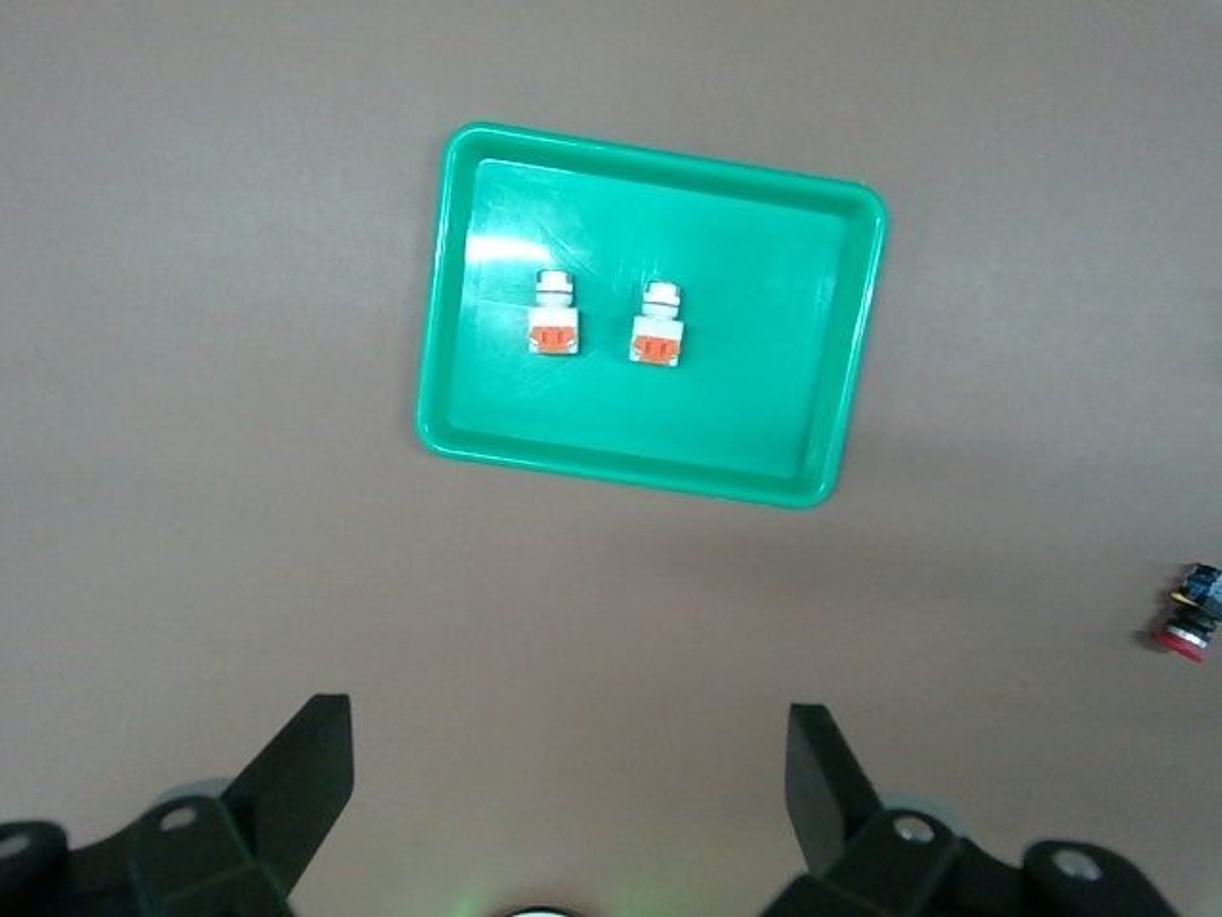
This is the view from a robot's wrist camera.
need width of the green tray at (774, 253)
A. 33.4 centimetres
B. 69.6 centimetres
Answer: A
